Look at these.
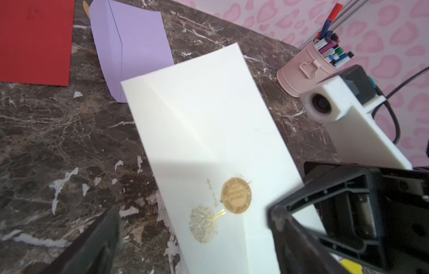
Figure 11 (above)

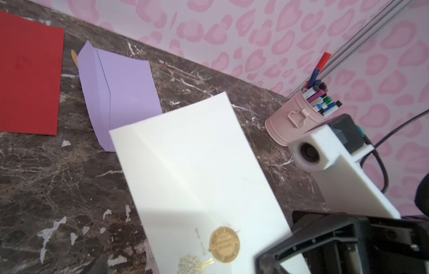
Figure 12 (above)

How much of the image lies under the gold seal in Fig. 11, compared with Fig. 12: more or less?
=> more
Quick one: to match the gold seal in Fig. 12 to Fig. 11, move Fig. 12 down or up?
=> up
